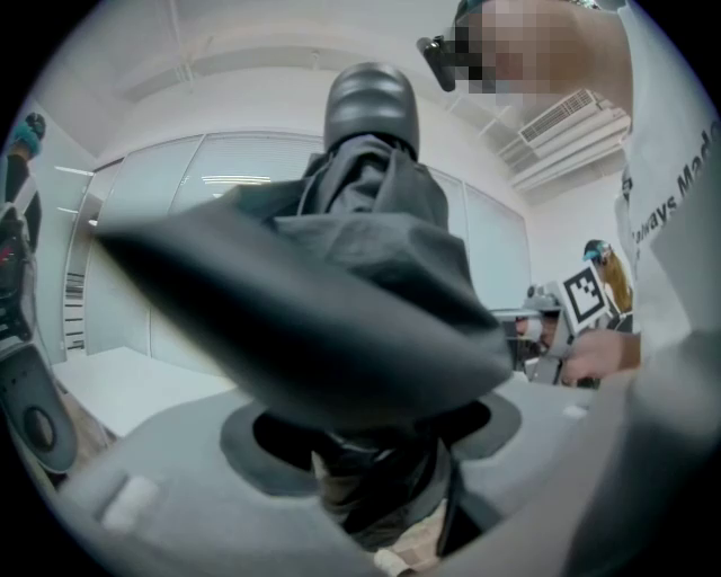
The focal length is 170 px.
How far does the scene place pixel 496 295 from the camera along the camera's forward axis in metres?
1.591

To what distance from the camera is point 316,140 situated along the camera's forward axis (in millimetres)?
1203

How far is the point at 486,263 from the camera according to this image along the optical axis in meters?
1.565

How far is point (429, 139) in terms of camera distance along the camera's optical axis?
4.875ft

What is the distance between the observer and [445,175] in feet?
4.923

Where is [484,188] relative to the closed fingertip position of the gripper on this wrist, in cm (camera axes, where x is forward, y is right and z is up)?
(158.0, 152.3, 130.4)

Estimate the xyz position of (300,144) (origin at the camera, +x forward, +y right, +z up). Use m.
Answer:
(1.172, -0.548, 1.249)

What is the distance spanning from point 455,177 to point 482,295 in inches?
51.08

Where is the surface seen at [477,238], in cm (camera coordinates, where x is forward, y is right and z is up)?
(154.9, 119.1, 52.0)

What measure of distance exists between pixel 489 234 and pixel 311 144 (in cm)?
205.2

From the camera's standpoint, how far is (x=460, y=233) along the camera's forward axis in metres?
1.480

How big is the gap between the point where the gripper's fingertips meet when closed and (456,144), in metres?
2.683

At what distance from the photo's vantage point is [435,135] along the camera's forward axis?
1520 mm

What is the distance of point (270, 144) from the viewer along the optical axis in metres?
1.106

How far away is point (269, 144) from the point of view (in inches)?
43.42

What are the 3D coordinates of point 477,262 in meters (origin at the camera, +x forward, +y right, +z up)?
(1.510, 1.141, 0.260)

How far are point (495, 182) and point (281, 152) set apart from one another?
8.660 ft

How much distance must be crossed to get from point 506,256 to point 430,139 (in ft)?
5.454

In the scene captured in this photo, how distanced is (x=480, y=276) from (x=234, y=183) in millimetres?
2338

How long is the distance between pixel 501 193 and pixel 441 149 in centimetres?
113.4
